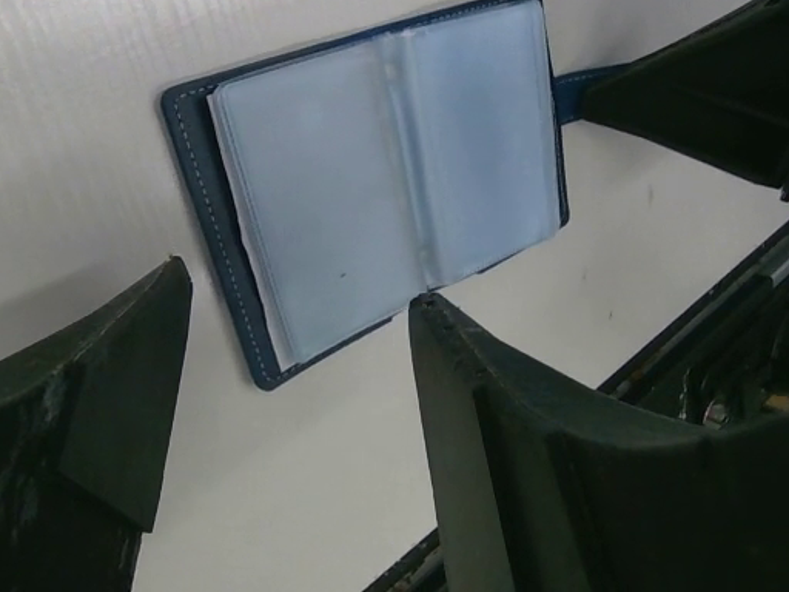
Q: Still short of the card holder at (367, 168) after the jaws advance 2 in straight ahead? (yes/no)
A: yes
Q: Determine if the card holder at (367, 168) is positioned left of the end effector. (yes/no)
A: no
